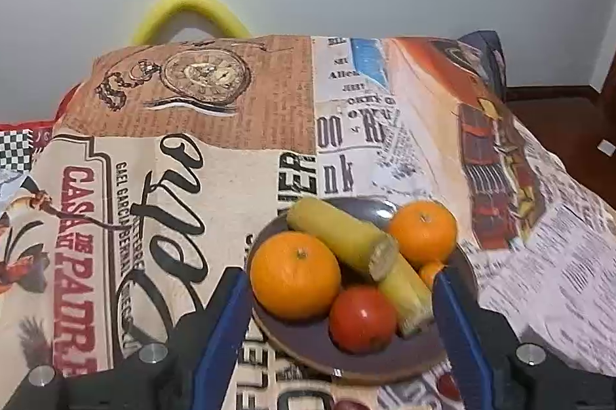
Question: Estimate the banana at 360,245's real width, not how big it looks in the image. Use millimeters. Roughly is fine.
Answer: 31 millimetres

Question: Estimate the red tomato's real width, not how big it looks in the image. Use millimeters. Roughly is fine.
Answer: 48 millimetres

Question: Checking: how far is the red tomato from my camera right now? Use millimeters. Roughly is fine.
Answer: 260 millimetres

